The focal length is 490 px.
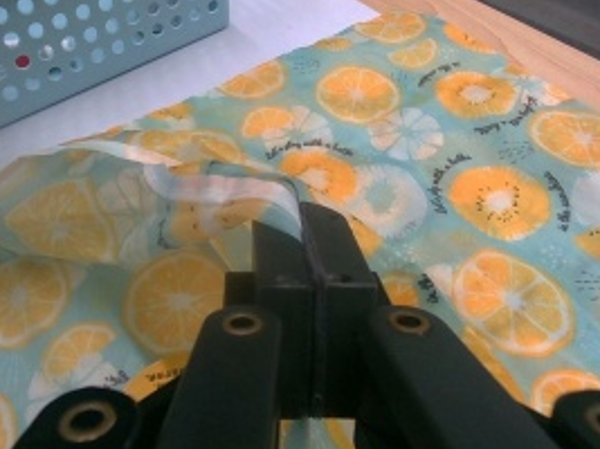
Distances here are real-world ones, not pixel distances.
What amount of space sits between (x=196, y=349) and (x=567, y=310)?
0.679ft

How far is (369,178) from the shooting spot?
26.8 cm

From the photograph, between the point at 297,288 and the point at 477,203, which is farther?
the point at 477,203

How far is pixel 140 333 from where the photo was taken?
0.216 m

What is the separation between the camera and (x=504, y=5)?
1.530 meters

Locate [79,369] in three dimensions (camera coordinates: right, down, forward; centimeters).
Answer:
(-9.6, 6.3, 20.5)

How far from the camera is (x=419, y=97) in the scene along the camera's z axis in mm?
305

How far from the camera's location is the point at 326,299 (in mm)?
80

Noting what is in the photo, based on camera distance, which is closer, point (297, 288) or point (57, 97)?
point (297, 288)

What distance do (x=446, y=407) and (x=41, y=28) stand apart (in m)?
0.299

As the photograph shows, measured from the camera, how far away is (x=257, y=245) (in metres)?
0.095

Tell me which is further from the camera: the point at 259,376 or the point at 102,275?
the point at 102,275

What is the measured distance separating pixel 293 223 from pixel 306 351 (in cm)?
3.4

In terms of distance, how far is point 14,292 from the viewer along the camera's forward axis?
225 millimetres

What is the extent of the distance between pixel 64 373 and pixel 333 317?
0.171 metres

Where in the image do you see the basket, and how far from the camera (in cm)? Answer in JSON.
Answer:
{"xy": [57, 25], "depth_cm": 27.2}

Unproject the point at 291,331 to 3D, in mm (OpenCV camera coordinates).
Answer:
(-2, 18, 81)

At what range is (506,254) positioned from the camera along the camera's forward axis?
24.1 centimetres
